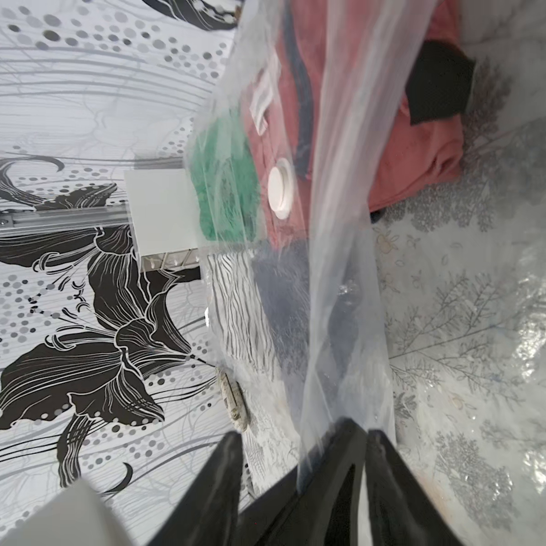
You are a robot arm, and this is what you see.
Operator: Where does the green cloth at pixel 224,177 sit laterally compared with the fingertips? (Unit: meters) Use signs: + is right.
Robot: -0.120
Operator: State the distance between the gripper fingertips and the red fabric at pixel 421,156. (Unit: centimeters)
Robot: 15.2
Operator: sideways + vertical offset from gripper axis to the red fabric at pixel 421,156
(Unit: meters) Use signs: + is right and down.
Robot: (0.065, -0.066)
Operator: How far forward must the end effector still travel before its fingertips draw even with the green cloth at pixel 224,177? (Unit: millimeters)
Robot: 397
